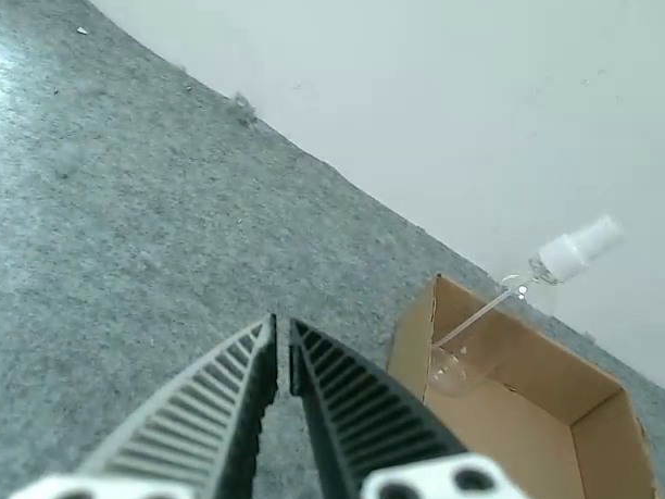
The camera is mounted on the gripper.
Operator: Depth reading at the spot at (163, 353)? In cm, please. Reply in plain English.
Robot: That's 30.9 centimeters.
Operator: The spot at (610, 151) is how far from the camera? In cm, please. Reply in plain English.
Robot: Roughly 46.2 centimeters from the viewpoint.
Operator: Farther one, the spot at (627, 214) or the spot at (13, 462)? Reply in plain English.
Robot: Farther: the spot at (627, 214)
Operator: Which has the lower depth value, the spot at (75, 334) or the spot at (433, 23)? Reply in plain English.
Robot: The spot at (75, 334), I think.
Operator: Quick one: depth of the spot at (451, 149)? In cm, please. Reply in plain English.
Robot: Somewhere near 50.8 centimeters.
